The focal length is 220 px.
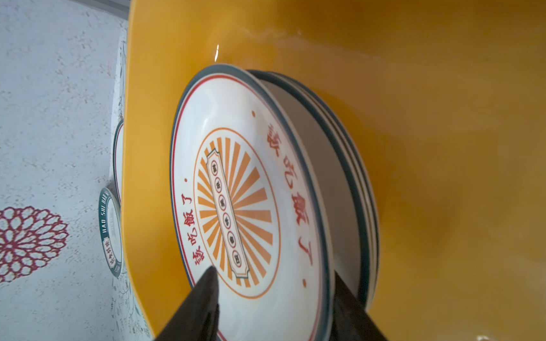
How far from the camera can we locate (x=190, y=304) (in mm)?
73

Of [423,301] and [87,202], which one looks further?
[87,202]

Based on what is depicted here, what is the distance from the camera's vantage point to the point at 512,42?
72 millimetres

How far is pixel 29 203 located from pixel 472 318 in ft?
2.16

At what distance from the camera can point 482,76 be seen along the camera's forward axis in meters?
0.08

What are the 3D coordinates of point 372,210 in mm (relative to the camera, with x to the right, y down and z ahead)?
(44, 16, 97)

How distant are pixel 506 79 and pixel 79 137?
60.1 centimetres

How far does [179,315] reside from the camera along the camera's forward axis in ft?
0.23

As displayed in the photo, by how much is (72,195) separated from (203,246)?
493mm

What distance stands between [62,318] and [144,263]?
0.64 meters

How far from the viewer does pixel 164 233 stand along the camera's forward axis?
215mm

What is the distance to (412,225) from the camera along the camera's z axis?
108mm

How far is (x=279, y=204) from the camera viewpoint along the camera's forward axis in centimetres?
9.9

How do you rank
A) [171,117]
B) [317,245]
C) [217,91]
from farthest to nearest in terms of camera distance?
[171,117] > [217,91] > [317,245]

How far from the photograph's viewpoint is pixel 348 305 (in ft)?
0.24

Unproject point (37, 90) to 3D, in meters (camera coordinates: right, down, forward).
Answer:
(-0.410, -0.131, 0.362)

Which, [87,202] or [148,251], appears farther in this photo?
[87,202]

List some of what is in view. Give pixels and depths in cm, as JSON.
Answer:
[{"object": "orange sunburst", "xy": [238, 204], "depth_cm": 13.2}]
